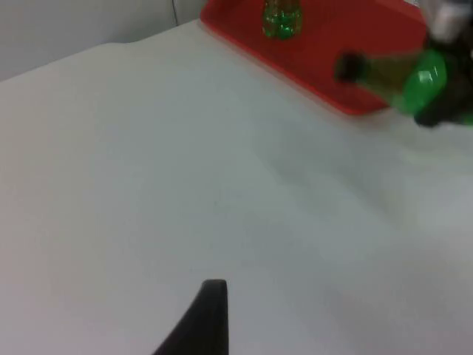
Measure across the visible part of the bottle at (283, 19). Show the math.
True size: about 5.9 cm
Opposite edges: (262, 19), (301, 19)
Size in the image = 301 - 262 = 39 px
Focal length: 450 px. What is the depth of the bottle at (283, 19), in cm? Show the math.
Depth = focal length * true size / size in the image = 450 * 5.9 / 39 = 68.1 cm
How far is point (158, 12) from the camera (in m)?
0.748
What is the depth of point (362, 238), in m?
0.458
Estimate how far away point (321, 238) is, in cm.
46.2
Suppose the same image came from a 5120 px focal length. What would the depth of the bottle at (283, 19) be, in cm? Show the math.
Depth = focal length * true size / size in the image = 5120 * 5.9 / 39 = 774.6 cm
